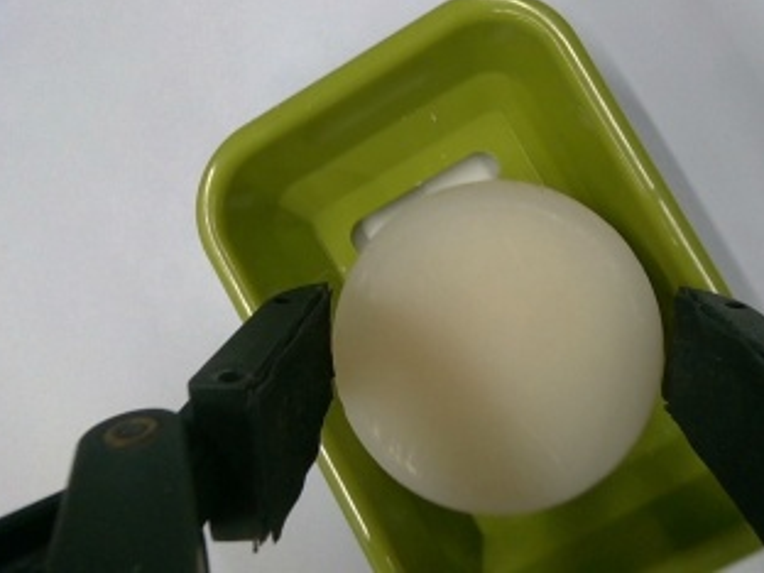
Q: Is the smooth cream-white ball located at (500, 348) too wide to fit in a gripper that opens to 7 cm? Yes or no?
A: no
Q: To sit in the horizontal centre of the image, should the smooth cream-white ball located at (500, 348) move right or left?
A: left
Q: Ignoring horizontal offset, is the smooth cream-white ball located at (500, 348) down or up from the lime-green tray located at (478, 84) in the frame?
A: down
